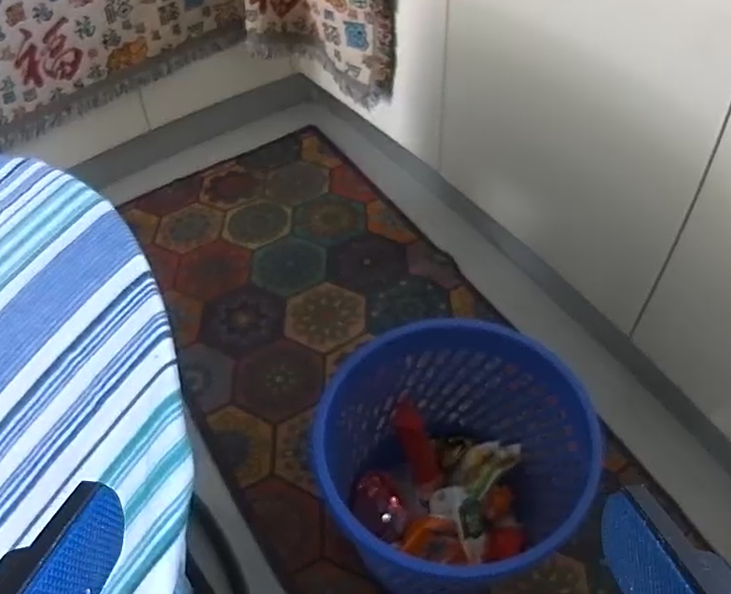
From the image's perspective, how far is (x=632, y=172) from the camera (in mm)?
558

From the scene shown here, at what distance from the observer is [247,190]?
1079mm

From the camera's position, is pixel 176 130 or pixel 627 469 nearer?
pixel 627 469

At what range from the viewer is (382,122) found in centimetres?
94.5

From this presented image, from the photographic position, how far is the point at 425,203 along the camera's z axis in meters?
1.03

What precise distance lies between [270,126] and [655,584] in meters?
1.12

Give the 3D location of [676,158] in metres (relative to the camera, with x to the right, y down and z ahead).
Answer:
(0.305, -0.140, 0.501)

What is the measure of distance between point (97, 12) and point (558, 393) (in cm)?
84.9

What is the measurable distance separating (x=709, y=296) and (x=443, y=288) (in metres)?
0.44

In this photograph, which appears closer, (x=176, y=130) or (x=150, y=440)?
(x=150, y=440)

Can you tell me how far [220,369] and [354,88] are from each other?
0.49 m

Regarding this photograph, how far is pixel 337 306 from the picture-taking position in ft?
2.91

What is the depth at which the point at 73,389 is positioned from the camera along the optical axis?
0.894ft

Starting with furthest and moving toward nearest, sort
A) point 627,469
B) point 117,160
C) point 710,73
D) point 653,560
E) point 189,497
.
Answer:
1. point 117,160
2. point 627,469
3. point 710,73
4. point 189,497
5. point 653,560

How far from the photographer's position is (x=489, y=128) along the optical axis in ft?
2.37

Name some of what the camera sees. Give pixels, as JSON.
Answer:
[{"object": "blue mesh wastebasket", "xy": [459, 454]}]

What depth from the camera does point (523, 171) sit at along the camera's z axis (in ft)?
2.31

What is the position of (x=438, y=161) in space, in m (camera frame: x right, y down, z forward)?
(0.111, -0.206, 0.860)
